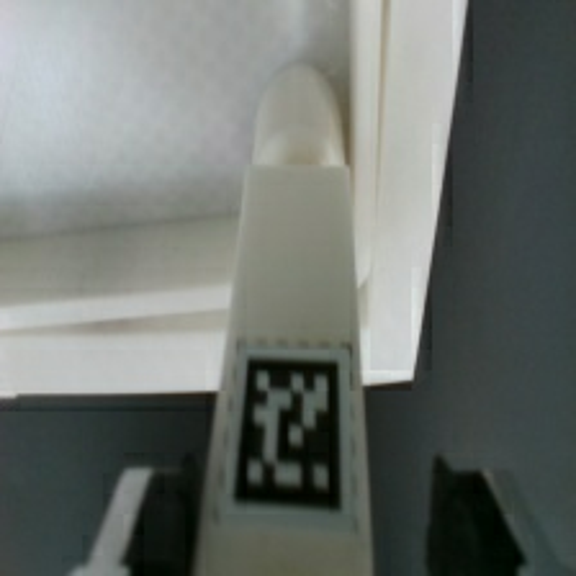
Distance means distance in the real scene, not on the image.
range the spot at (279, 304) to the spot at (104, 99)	0.101 meters
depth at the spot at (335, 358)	0.097 meters
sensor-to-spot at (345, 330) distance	0.100 meters
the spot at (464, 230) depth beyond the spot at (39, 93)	0.023 meters
